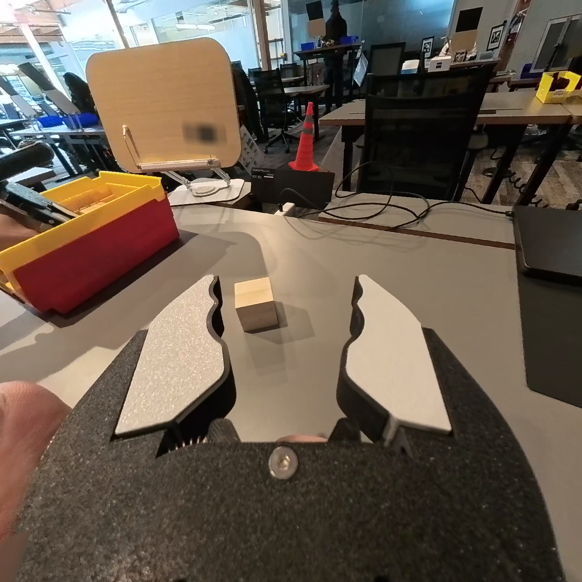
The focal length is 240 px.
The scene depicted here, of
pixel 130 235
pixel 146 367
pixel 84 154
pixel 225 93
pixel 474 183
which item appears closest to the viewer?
pixel 146 367

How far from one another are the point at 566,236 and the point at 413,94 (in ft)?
2.954

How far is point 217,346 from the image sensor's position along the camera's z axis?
0.082m

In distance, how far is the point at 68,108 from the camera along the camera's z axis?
2.588m

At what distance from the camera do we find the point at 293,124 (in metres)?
4.129

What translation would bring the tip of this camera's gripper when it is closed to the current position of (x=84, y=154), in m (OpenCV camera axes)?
(-2.974, -1.956, 3.369)

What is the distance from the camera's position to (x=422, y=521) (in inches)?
1.66

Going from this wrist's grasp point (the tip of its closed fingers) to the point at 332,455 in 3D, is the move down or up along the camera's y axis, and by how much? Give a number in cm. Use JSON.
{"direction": "down", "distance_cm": 4.3}

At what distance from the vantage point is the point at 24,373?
1.096 feet

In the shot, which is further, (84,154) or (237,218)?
(84,154)

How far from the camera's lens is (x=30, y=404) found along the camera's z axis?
209 millimetres

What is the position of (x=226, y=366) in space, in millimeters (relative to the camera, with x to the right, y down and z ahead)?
(-20, 23, 75)

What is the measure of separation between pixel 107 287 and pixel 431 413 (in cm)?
55.1

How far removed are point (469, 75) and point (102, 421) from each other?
131.8 centimetres

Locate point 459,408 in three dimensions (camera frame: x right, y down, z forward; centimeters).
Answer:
(4.4, 3.0, 6.3)

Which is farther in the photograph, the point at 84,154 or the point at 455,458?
the point at 84,154

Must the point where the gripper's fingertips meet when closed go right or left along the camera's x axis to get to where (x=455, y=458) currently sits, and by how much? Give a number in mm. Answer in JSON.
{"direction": "right", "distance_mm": 38}

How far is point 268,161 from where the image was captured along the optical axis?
3469 millimetres

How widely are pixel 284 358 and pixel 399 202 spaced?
0.490 m

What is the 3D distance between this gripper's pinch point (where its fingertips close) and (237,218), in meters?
0.519

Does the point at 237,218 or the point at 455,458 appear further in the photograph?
the point at 237,218

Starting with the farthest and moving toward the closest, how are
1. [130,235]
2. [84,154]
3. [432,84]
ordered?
[84,154] > [432,84] > [130,235]

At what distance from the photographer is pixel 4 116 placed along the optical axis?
4.173 meters

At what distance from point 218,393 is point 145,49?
2.474 feet

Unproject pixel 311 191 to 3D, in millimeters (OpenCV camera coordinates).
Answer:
(54, -264, 649)

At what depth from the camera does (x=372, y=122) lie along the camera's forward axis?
3.706ft

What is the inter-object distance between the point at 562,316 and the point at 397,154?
1.144 metres
